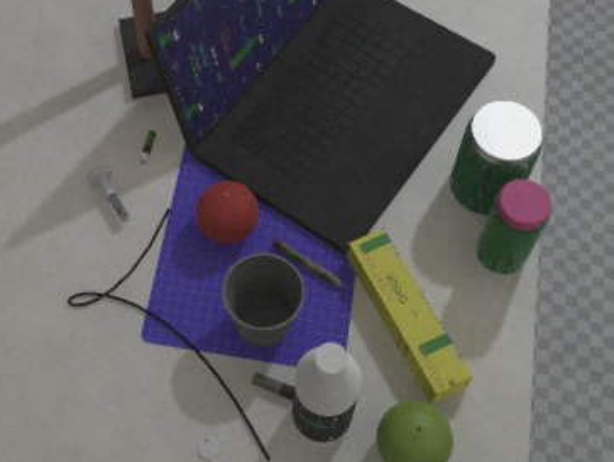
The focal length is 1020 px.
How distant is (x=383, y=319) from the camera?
1.18 m

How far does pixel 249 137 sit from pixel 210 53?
130 mm

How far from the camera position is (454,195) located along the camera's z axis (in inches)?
49.45

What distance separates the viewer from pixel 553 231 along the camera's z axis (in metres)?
2.21

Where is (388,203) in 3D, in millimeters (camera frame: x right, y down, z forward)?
(98, -33, 1242)

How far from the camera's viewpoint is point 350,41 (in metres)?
1.34

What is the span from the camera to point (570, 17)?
246.0 centimetres

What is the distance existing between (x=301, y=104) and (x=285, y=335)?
12.20 inches

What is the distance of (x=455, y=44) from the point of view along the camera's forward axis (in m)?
1.35

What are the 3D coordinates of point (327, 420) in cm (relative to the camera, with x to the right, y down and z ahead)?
(1.9, 18.7, 103.4)

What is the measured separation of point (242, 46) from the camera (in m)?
1.25

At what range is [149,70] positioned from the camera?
1311 millimetres

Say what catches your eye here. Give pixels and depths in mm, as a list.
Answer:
- bolt (102,180): 1232 mm
- box (408,317): 1147 mm
- pen (307,263): 1203 mm
- bottle (325,395): 991 mm

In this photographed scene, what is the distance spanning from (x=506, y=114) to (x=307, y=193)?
0.833 feet
